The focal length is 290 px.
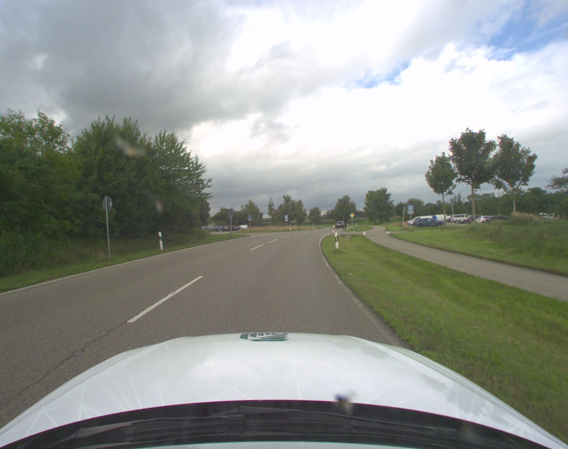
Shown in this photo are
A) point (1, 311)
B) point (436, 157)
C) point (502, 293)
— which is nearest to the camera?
point (1, 311)

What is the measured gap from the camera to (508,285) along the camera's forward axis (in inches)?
282

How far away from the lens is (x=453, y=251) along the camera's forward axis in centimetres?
1553

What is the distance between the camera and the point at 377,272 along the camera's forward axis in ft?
30.2

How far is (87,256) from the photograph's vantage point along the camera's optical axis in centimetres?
1250

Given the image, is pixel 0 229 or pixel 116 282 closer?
pixel 116 282

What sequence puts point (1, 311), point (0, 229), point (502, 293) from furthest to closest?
1. point (0, 229)
2. point (502, 293)
3. point (1, 311)

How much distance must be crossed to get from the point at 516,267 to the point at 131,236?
750 inches

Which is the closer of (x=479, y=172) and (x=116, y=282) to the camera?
(x=116, y=282)

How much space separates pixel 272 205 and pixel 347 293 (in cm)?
5206

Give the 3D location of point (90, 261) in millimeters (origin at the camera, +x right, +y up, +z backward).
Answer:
(-8094, -1536, -11592)

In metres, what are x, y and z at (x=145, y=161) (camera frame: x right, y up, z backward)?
(-9.56, 4.21, -19.22)

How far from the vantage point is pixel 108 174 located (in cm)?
1615

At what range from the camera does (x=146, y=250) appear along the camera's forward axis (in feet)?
55.3

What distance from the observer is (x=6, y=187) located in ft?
32.7

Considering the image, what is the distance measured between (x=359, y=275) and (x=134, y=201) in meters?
15.1

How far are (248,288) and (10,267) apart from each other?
8.37 metres

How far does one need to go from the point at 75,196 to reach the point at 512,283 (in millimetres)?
17887

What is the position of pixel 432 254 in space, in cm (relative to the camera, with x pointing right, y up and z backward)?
(669, -136, -1413)

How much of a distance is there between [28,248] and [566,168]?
133 ft

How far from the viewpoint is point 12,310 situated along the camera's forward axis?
15.8ft

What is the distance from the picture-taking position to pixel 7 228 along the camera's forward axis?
11.1m

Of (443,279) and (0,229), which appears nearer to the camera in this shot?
(443,279)
